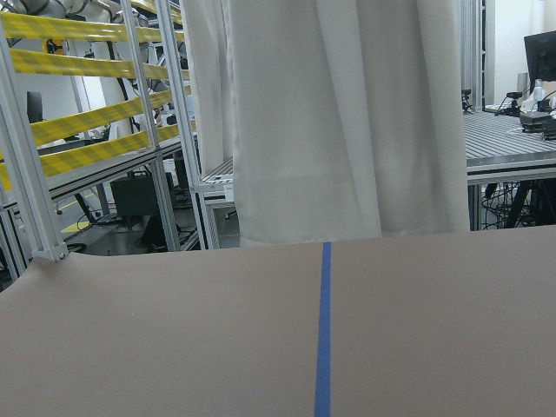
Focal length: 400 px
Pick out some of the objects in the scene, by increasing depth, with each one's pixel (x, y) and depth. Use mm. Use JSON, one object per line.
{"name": "blue tape strip", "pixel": [322, 406], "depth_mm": 264}
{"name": "aluminum frame", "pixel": [27, 177], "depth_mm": 523}
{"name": "beige curtain", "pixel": [347, 123], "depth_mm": 957}
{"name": "metal workbench", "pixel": [498, 149], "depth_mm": 1097}
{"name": "black electronic device", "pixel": [549, 129], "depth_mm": 1140}
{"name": "beige curtain", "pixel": [208, 45], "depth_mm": 1316}
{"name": "black electronic device", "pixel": [535, 122], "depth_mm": 1365}
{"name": "yellow striped tape", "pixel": [23, 61], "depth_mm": 1413}
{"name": "yellow striped tape", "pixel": [59, 125], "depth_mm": 1562}
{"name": "yellow striped tape", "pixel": [124, 148], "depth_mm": 2012}
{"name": "yellow striped tape", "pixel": [123, 34], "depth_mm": 2099}

